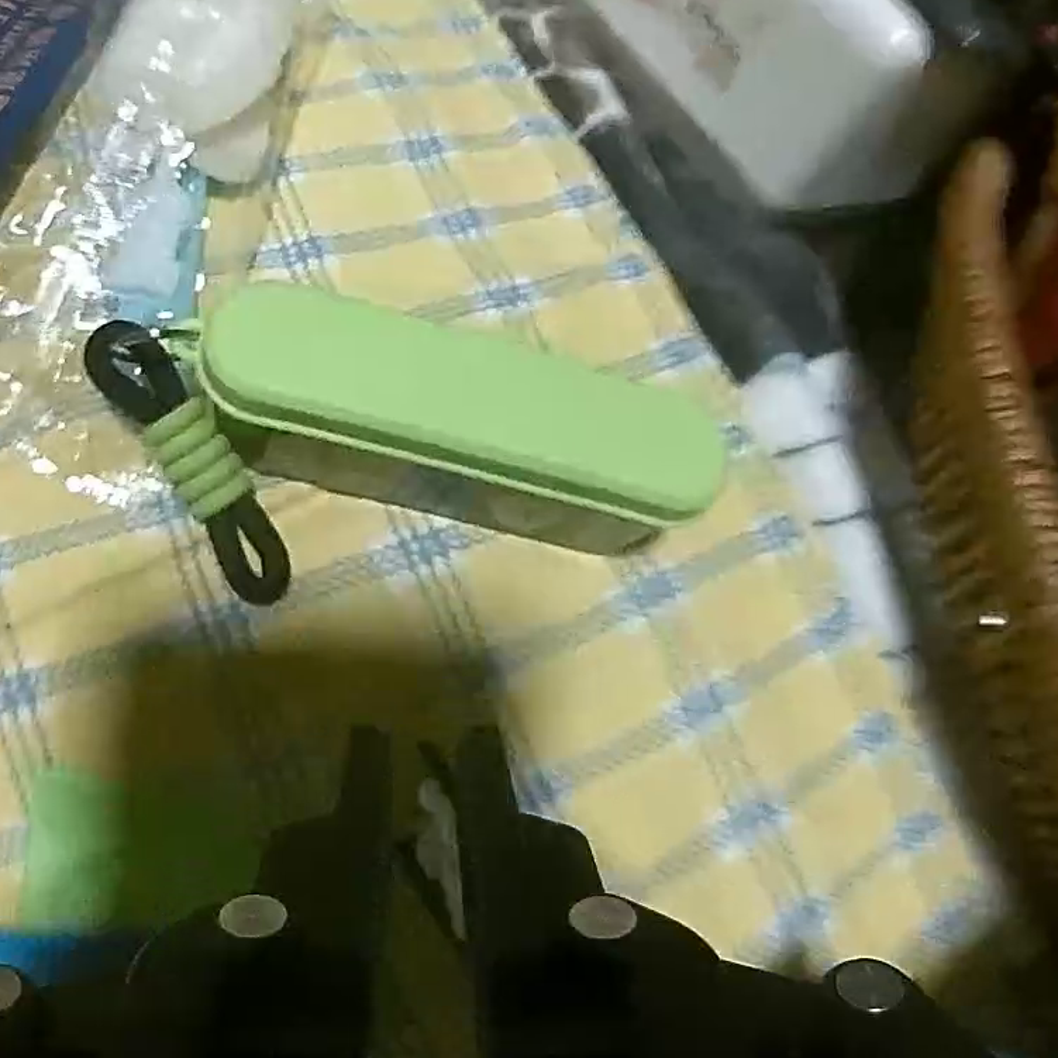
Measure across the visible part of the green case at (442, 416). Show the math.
True span ≈ 10.7 cm
Edge pixels: (199, 358), (720, 484)
Span in pixels = sqrt((720 - 199)^2 + (484 - 358)^2) = 536 px
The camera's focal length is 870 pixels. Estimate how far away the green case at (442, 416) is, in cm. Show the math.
Depth = focal length * true span / span in pixels = 870 * 10.7 / 536 = 17.4 cm
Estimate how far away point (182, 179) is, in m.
0.205
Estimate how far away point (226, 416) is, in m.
0.174
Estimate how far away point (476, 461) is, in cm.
16.6
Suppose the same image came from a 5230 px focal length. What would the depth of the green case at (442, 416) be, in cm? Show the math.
Depth = focal length * true span / span in pixels = 5230 * 10.7 / 536 = 104.4 cm
